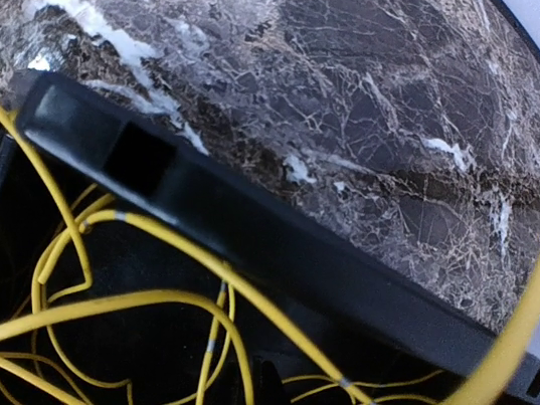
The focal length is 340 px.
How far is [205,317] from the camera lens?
0.114 metres

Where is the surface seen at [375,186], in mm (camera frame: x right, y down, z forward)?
(40, -6, 127)

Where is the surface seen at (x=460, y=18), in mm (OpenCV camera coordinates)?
(93, -87, 132)

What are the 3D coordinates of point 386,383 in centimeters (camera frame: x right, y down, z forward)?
(4.9, 7.4, 12.4)

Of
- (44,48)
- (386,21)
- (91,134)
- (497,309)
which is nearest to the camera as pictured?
(91,134)

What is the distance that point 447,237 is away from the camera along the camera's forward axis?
13.6cm

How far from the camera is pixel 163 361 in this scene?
0.112 m

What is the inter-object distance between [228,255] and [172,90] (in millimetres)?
71

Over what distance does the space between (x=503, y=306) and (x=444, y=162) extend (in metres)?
0.086

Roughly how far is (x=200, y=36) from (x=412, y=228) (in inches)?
4.32

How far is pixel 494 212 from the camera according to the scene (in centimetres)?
14.1

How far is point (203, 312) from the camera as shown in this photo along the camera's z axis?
11.4cm

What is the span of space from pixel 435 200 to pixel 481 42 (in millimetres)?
84

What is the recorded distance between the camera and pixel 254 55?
116 mm

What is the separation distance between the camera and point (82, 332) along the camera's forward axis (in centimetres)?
10.5

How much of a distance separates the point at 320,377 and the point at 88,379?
0.289 feet

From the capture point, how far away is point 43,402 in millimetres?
99

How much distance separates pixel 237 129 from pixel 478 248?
120mm

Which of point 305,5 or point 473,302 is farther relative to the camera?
point 473,302

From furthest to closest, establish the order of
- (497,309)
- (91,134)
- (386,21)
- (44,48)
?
(497,309) → (386,21) → (44,48) → (91,134)

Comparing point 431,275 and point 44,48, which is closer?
point 44,48

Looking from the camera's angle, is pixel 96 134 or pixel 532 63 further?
pixel 532 63

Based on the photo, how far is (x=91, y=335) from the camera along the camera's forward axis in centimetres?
10.6
